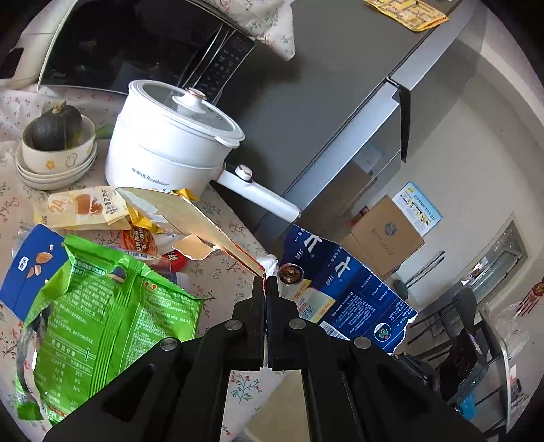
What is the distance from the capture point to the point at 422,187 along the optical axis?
2202mm

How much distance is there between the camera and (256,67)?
1.905 feet

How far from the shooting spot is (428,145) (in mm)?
2068

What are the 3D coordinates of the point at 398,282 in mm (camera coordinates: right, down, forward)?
(1763, 698, 2318)

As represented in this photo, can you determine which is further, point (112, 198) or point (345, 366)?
point (112, 198)

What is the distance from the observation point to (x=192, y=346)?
0.069 m

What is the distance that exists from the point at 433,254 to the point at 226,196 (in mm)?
2834

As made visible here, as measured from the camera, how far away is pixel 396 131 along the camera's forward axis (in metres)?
0.511

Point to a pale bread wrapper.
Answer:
[81, 207]

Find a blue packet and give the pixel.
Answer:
[30,268]

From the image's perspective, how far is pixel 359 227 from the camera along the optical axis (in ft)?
3.748

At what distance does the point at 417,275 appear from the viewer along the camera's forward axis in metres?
2.278

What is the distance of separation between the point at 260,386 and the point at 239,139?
15.61 inches

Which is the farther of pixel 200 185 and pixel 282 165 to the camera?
pixel 282 165

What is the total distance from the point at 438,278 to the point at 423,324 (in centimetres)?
70.9

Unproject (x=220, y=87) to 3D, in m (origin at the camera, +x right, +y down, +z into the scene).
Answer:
(-0.121, -0.383, 0.459)

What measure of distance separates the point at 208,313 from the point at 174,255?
4.06 inches

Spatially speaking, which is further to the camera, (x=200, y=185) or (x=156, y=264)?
(x=200, y=185)

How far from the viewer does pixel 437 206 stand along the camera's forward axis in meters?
2.081

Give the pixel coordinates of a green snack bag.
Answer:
[112,320]
